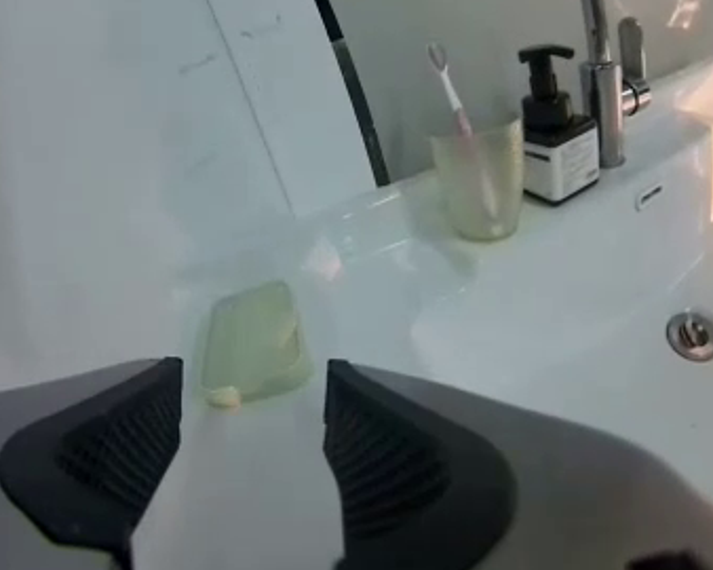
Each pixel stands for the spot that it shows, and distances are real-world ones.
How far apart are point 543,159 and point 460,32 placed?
0.854 feet

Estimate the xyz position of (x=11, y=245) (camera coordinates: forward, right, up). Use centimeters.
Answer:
(28.7, -48.3, 2.6)

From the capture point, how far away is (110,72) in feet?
0.700

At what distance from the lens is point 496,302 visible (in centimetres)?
26.4

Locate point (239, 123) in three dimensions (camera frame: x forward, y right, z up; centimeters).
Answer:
(27.7, -11.3, 16.2)

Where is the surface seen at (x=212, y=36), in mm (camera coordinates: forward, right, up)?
(224, -128, 237)

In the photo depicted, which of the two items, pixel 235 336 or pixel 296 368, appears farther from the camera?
pixel 235 336

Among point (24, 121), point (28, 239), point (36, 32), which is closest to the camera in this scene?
point (36, 32)

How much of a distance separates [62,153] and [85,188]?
0.053 metres

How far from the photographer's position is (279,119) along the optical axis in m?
0.284

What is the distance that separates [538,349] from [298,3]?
0.358 meters

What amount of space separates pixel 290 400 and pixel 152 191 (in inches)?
10.49

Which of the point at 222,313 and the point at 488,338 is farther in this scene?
the point at 222,313

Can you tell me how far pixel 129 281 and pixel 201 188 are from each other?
0.175m

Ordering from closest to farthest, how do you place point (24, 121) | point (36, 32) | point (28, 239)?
point (36, 32) < point (24, 121) < point (28, 239)

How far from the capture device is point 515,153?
0.818ft

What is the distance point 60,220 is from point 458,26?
620mm

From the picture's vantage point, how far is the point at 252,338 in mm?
272

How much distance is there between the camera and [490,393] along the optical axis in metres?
0.219

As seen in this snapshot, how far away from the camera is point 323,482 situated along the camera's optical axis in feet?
0.584

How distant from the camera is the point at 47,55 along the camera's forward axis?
178 millimetres

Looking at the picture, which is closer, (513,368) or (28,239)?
(513,368)

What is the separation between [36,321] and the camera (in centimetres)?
36.5
